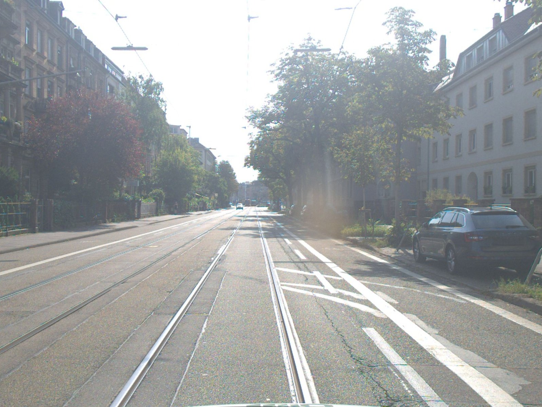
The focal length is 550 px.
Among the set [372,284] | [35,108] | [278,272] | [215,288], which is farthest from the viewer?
[35,108]

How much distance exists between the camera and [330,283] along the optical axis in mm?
10601

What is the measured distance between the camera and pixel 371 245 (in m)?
20.4

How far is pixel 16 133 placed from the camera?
33.2 m

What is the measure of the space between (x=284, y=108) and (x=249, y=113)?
3.22 metres

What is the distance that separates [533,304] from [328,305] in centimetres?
319

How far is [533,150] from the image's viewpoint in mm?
30642

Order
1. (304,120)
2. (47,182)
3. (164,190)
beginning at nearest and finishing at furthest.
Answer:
(47,182), (304,120), (164,190)

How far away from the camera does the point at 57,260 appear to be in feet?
49.1

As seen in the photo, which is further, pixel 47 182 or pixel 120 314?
pixel 47 182

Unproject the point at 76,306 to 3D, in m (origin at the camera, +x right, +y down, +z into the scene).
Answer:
(-2.92, 1.48, 8.18)

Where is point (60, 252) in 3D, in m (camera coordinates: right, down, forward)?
(-6.81, 1.51, 17.60)

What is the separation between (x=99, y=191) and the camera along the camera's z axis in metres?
35.3

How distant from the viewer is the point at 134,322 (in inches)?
278

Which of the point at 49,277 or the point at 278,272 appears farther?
the point at 278,272

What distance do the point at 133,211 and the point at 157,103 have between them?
14.0 m

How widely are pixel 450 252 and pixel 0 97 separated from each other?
106 feet

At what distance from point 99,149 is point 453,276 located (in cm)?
2905

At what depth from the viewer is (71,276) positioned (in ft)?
38.0

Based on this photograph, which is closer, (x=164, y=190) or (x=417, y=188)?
(x=417, y=188)

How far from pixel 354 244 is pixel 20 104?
2361 cm

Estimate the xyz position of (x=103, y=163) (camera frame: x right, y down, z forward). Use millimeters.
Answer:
(-10977, -2506, 35580)

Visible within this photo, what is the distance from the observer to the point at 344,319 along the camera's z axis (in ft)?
24.1
